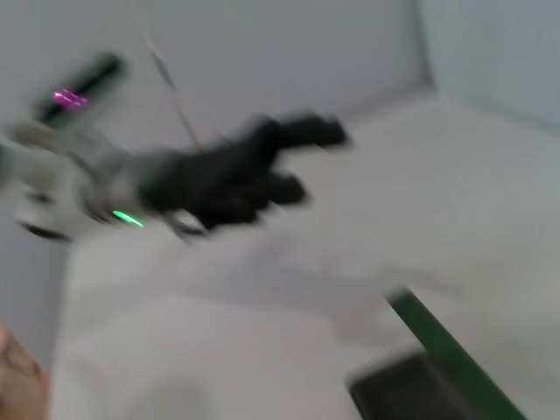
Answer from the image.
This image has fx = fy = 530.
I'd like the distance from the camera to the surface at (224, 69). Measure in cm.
75.7 cm.

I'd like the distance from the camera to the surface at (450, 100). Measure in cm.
88.8 cm.

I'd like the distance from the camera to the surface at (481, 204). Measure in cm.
58.8 cm.

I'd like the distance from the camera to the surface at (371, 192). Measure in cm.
69.1 cm.

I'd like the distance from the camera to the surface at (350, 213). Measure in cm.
65.6 cm.

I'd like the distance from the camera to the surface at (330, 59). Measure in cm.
79.8 cm.

